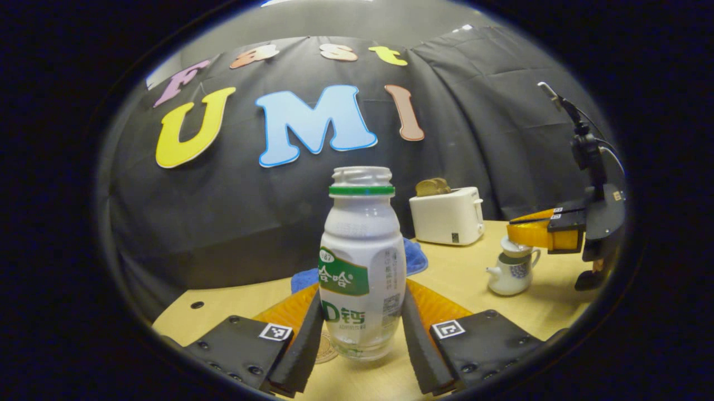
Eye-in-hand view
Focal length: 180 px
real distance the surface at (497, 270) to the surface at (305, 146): 0.568 m
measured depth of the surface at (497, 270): 0.194 m
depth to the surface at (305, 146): 0.495 m
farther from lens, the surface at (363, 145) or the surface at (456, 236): The surface at (363, 145)
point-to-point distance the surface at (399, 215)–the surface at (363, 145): 0.305 m
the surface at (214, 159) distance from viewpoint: 0.393 m
